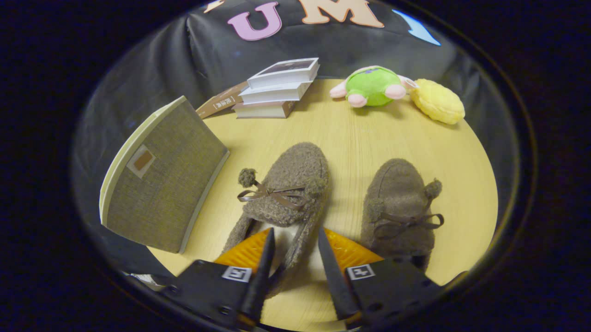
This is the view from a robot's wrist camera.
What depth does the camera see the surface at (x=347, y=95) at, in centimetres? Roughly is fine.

28 centimetres

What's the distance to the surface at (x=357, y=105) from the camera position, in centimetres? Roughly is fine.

28 centimetres

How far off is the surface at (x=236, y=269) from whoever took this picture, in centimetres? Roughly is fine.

6 centimetres

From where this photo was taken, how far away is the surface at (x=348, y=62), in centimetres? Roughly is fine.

47 centimetres

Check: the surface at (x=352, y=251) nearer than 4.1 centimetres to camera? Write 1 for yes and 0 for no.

0

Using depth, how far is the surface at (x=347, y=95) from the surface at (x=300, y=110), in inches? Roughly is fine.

5 inches

